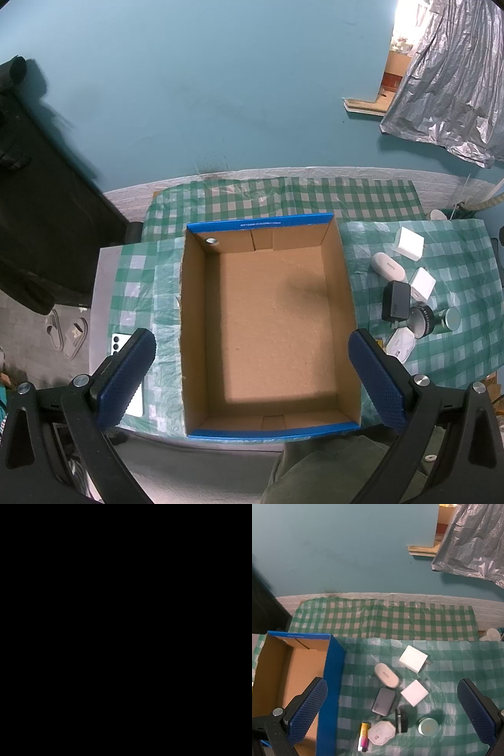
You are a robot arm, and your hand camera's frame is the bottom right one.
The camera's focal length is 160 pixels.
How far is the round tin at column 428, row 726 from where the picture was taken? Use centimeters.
Approximately 28 cm.
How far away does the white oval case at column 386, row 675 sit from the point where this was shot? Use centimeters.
Approximately 36 cm.
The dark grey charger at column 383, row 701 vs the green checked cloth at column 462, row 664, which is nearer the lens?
Closer: the dark grey charger
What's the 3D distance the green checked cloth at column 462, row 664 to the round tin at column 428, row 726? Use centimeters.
Best guess: 19 cm.
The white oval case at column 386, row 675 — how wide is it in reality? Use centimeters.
Just about 4 cm.
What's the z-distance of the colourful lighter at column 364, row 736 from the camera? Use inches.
It's roughly 12 in from the lens.
